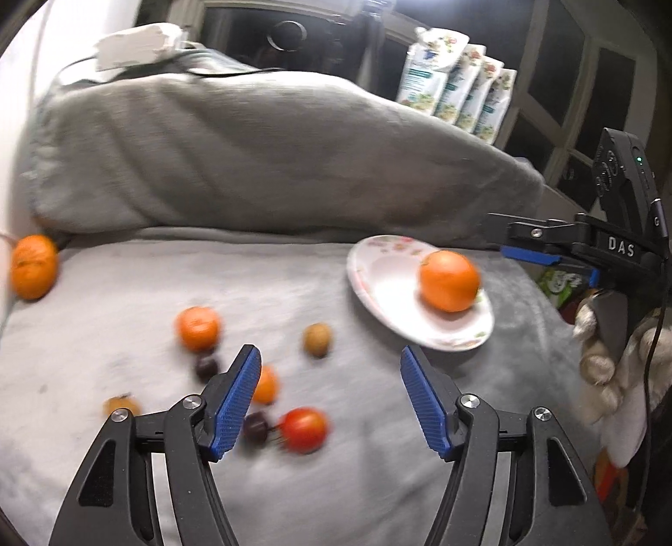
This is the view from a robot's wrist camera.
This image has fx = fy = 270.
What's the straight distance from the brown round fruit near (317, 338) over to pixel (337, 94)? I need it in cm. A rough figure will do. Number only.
24
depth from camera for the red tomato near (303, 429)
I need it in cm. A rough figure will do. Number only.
14
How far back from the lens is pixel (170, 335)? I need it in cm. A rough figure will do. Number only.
19
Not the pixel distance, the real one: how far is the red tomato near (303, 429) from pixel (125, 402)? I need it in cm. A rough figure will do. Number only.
12
